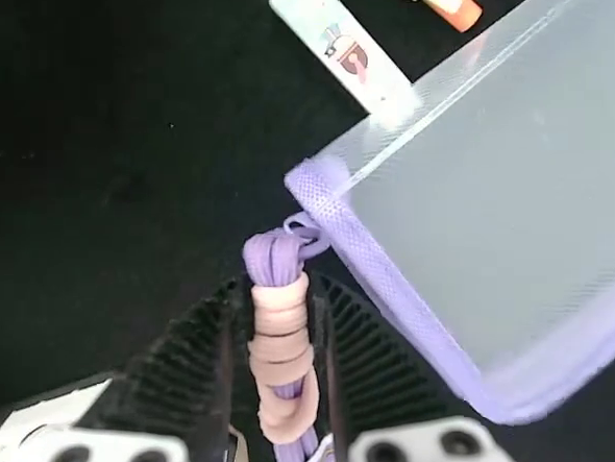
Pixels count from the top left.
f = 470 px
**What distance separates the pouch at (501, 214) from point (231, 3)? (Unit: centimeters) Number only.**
13

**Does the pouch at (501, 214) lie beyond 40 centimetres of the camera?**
no

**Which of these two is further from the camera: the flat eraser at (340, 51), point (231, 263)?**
point (231, 263)

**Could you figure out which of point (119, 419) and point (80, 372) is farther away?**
point (80, 372)

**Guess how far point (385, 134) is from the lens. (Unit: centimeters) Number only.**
18

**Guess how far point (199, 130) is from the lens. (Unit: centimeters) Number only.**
18

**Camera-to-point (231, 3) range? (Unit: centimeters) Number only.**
16

